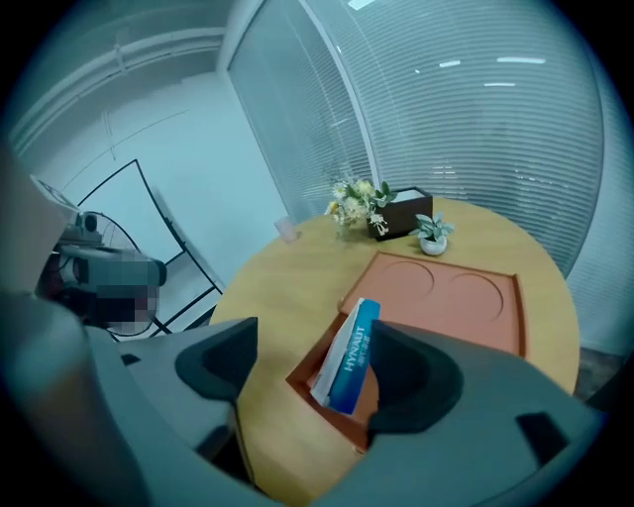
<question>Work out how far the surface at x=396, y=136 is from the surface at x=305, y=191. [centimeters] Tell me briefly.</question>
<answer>Estimated: 85.8 cm.</answer>
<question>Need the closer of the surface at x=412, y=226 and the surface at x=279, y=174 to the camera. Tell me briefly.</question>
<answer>The surface at x=412, y=226 is closer to the camera.</answer>
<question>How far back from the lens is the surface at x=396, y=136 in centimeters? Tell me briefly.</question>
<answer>Roughly 55.4 cm from the viewpoint.</answer>
